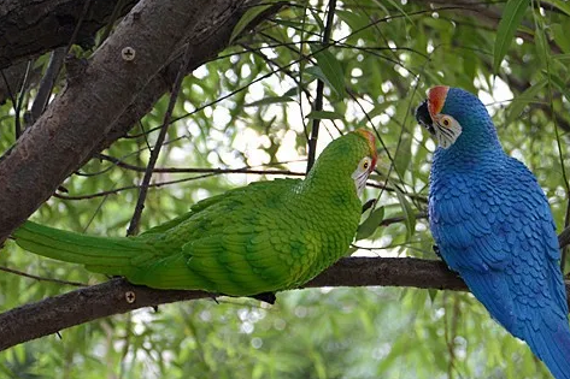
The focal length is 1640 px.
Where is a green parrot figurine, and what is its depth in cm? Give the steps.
Location: (238, 234)
Endpoints: (24, 248), (360, 205)
Apparent size = √((360 − 24)² + (248 − 205)²) = 339 px
True size ≈ 24.9 cm
Distance = focal length × true size ÷ apparent size = 1640 × 24.9 ÷ 339 = 120.5 cm
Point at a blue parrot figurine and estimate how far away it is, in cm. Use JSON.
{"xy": [506, 243], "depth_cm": 125.9}
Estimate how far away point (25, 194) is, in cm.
108.7
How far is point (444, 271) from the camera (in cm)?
128.1
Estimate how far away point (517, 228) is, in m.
1.271
